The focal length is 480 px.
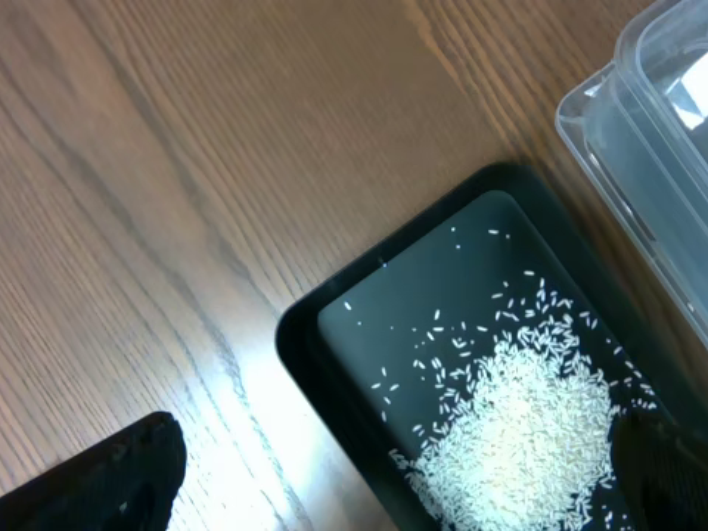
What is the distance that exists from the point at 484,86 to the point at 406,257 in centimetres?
12.8

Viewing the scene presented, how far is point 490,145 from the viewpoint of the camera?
31.7 cm

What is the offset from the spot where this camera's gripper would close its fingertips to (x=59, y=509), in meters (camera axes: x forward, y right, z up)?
(-0.031, -0.044, 0.003)

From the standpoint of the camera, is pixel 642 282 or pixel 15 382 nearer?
pixel 642 282

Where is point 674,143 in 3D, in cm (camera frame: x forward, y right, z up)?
(23.9, 17.0, 6.5)

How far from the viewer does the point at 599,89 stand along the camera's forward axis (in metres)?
0.297

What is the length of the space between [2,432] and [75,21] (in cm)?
30.3

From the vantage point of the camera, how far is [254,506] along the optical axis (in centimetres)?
33.7

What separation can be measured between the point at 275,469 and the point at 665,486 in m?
0.304

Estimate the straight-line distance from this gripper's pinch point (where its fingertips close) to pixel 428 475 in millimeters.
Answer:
250

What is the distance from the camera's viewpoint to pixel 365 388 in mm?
324

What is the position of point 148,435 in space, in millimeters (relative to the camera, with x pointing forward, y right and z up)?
(84, -35, -29)

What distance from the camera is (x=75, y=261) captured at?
358 mm

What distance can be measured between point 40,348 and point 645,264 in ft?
1.397

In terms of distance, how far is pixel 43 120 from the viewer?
36.4cm

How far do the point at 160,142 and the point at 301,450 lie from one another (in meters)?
0.238

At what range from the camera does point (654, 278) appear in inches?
11.76

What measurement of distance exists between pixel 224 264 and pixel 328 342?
0.298ft

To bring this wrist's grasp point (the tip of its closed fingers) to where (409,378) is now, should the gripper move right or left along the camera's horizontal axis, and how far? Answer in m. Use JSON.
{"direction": "right", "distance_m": 0.031}

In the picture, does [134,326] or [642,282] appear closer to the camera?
[642,282]

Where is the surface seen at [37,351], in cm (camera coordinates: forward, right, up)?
(36.2, -22.7, -6.2)

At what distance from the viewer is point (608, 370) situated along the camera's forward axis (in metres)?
0.301

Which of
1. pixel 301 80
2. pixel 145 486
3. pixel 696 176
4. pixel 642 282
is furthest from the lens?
pixel 301 80

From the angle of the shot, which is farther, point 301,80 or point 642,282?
point 301,80

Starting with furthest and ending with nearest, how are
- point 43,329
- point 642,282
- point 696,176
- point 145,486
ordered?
point 43,329, point 642,282, point 696,176, point 145,486

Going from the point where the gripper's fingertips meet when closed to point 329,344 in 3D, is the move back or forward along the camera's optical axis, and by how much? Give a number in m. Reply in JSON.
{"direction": "forward", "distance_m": 0.233}

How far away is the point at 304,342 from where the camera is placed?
0.330 metres
